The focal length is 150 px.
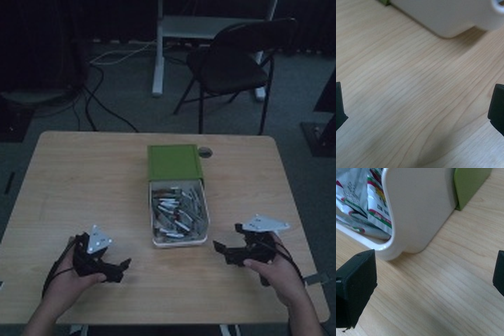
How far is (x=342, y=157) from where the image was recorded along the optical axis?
0.112 meters

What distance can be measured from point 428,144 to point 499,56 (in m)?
0.124

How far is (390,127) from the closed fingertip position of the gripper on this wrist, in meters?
0.039

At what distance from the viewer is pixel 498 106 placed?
0.277ft

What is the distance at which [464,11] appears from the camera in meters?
0.140

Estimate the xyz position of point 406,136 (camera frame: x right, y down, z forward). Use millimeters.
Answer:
(-12, 43, 124)

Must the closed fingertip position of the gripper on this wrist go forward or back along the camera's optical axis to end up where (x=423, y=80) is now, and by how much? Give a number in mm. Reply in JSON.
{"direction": "forward", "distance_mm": 39}

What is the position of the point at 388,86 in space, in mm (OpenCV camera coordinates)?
(-31, 2, 145)

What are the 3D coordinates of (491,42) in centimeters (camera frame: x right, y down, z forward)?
(8.3, -4.9, 18.7)

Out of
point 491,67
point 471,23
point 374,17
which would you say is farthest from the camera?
point 374,17

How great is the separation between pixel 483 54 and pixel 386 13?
132 mm

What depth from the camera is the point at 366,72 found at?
0.151m

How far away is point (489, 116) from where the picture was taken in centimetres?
9.0

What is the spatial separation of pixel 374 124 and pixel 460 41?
0.133 metres

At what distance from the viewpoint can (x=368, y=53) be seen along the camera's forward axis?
0.164 metres

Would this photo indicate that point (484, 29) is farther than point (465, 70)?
No

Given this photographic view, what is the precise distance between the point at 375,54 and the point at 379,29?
0.039m

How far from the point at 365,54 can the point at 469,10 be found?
11.0 cm

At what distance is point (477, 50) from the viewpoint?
17.9 cm

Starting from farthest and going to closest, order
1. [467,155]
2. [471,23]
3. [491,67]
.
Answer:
[491,67], [471,23], [467,155]

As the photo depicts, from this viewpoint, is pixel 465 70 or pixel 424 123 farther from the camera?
pixel 465 70

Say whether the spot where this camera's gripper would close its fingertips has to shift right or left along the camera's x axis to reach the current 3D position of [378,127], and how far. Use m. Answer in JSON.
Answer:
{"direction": "left", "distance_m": 0.031}

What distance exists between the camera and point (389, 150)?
118 mm

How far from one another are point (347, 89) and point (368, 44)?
0.061 m

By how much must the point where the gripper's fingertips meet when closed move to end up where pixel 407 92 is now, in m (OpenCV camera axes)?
(-0.008, 0.001, 0.030)

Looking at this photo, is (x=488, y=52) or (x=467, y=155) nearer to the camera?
(x=467, y=155)

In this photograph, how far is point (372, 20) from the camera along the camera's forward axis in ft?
0.626
